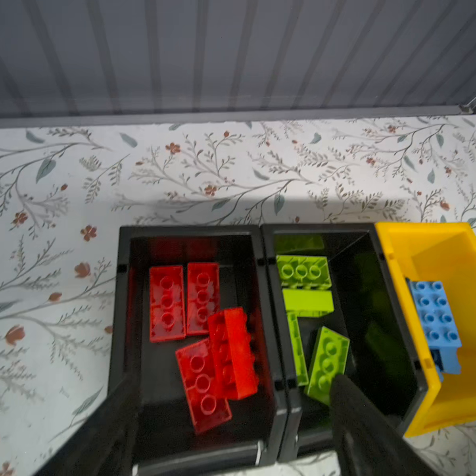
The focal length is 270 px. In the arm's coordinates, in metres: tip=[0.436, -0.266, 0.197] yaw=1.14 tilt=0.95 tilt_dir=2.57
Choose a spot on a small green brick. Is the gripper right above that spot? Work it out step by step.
Small green brick: pixel (308, 303)
Where the gripper would land: (199, 385)
Error right in the picture ≈ 0.104 m
Error up in the picture ≈ 0.068 m
Picture right, in the arm's axes = (cos(yaw), sin(yaw)) = (cos(1.14), sin(1.14)) = (0.418, 0.909)
Picture up, in the arm's axes = (-sin(yaw), cos(yaw)) = (-0.909, 0.418)
Move = error right · picture right + error up · picture up = 0.104 · (0.418, 0.909) + 0.068 · (-0.909, 0.418) = (-0.018, 0.123) m
Goal = tip + move = (0.436, -0.266) + (-0.018, 0.123) = (0.418, -0.143) m
Length of the move = √((-0.018)² + 0.123²) = 0.124 m
Lined up (within 0.02 m)? 0.124 ≥ 0.02, so no
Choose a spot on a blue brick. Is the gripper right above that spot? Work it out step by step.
Blue brick: pixel (432, 306)
Where the gripper would land: (199, 385)
Error right in the picture ≈ 0.234 m
Error up in the picture ≈ 0.066 m
Picture right, in the arm's axes = (cos(yaw), sin(yaw)) = (cos(1.14), sin(1.14)) = (0.418, 0.909)
Picture up, in the arm's axes = (-sin(yaw), cos(yaw)) = (-0.909, 0.418)
Move = error right · picture right + error up · picture up = 0.234 · (0.418, 0.909) + 0.066 · (-0.909, 0.418) = (0.038, 0.240) m
Goal = tip + move = (0.436, -0.266) + (0.038, 0.240) = (0.474, -0.026) m
Length of the move = √(0.038² + 0.240²) = 0.243 m
Lined up (within 0.02 m)? 0.243 ≥ 0.02, so no
